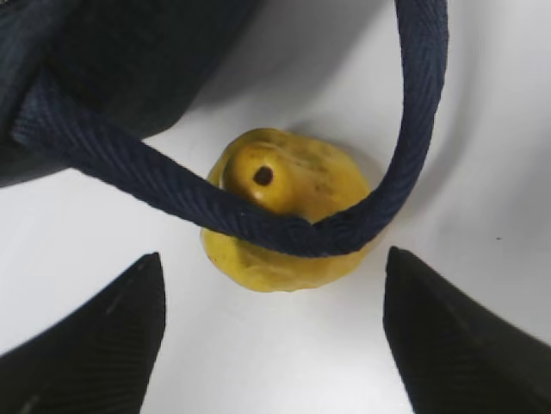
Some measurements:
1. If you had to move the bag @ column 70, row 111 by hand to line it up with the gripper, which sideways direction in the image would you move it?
Right
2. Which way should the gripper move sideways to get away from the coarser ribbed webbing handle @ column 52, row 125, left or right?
Right
